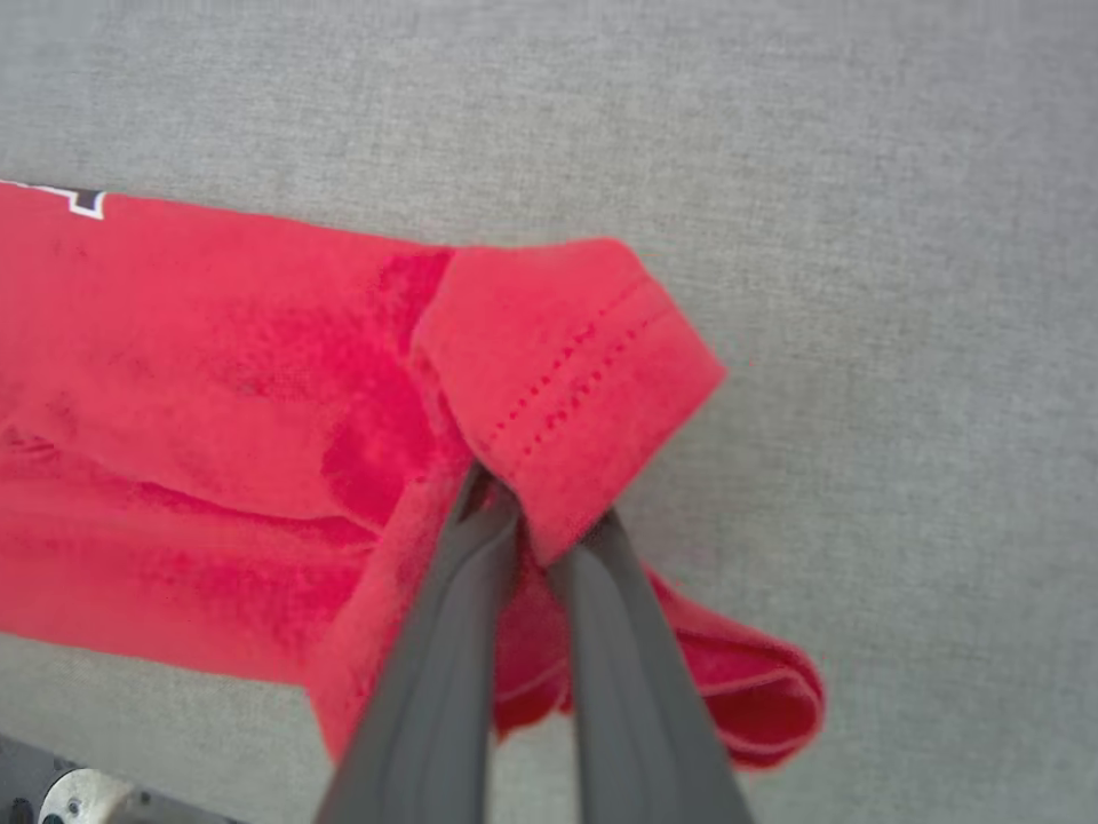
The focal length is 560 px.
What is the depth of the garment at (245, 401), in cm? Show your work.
Actual span ≈ 13.9 cm
Endpoints: (217, 671), (265, 217)
Apparent span = √((265 - 217)² + (671 - 217)²) = 457 px
Depth = focal length × actual span / apparent span = 560 × 13.9 / 457 = 17.0 cm
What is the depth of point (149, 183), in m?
0.175
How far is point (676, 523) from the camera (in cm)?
14.9
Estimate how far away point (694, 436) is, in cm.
14.9
